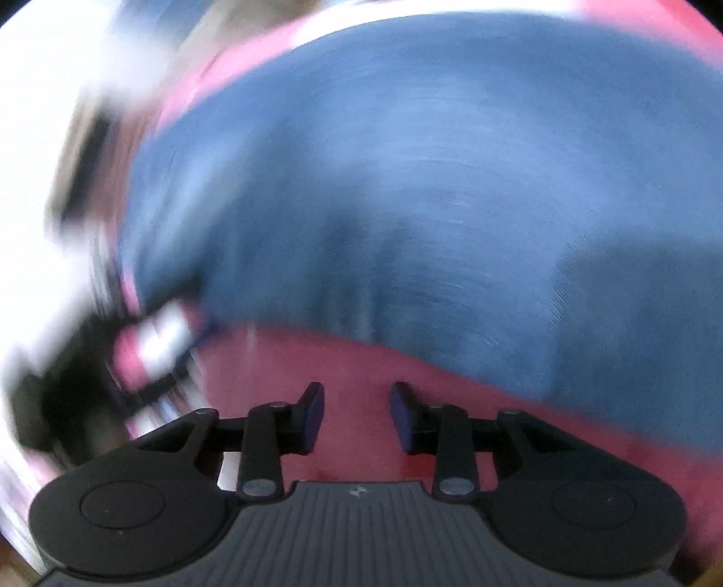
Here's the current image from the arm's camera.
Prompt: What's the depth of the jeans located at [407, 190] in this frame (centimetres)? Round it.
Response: About 11 centimetres.

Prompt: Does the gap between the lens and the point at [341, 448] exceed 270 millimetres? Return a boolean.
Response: False

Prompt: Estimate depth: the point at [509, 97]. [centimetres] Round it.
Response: About 9 centimetres.

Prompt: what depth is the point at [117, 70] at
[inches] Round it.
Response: About 38 inches.

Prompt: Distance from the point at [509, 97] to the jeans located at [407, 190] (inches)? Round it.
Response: About 2 inches.

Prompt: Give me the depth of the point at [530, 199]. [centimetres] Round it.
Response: About 9 centimetres.

